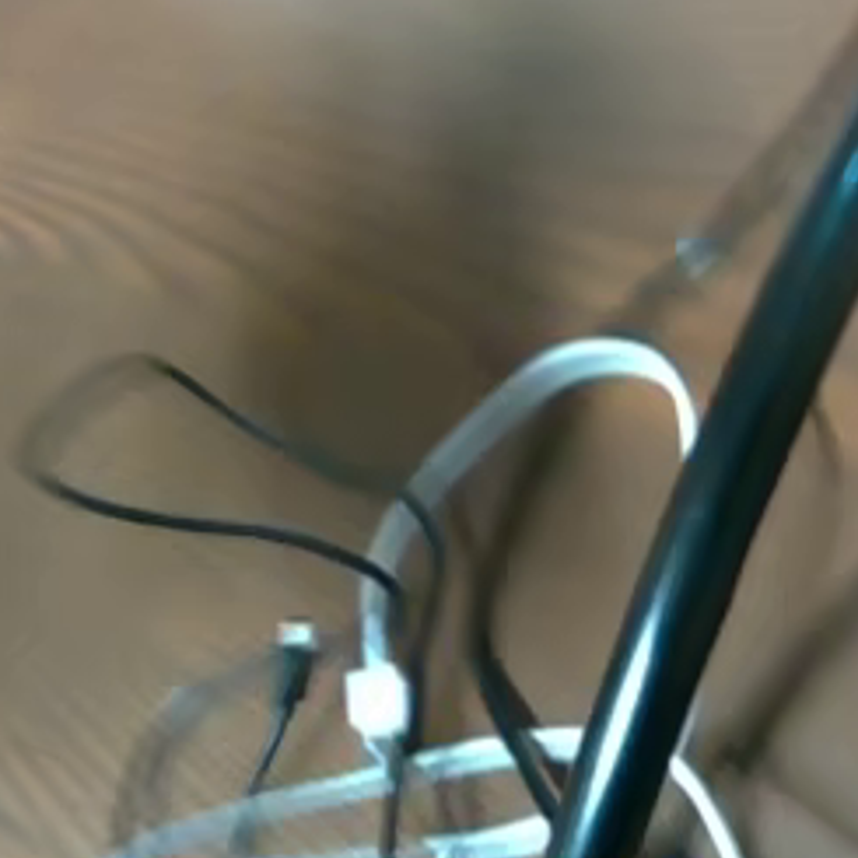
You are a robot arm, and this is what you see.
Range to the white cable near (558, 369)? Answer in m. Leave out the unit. 0.299
